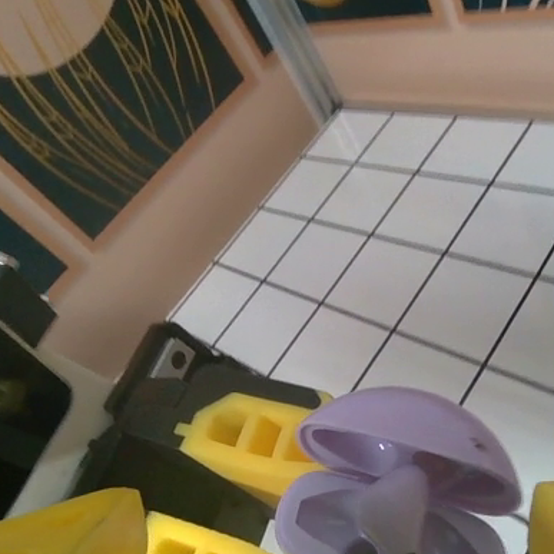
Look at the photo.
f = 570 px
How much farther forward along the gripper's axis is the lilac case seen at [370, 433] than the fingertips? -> Roughly 22 mm.
